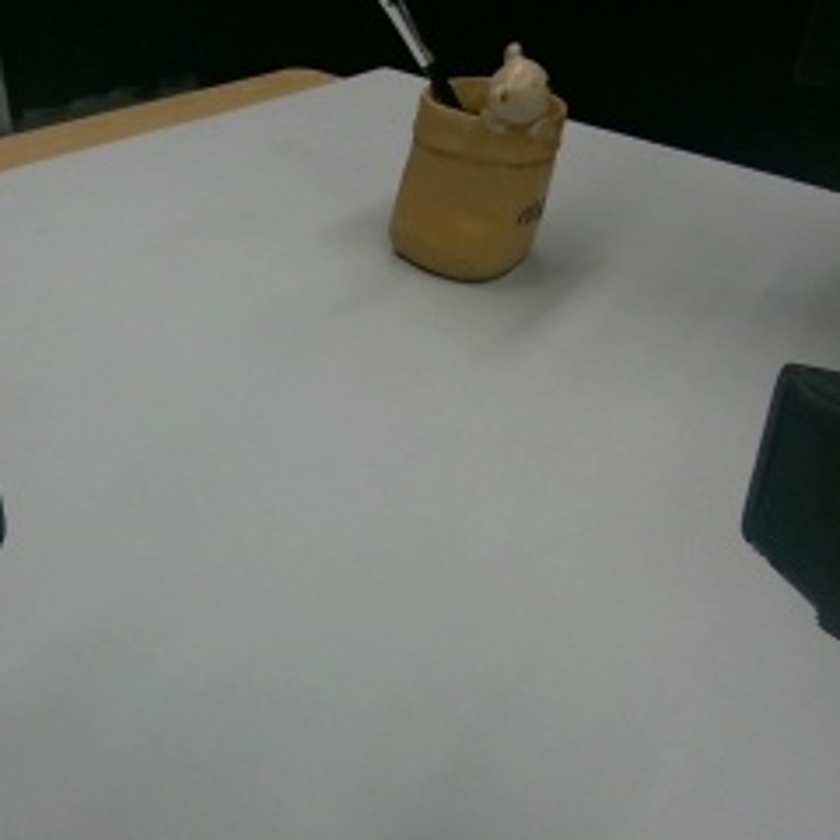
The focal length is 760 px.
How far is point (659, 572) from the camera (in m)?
0.243
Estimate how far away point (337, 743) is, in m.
0.189
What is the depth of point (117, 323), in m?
0.329
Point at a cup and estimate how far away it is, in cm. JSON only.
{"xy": [474, 180], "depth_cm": 35.3}
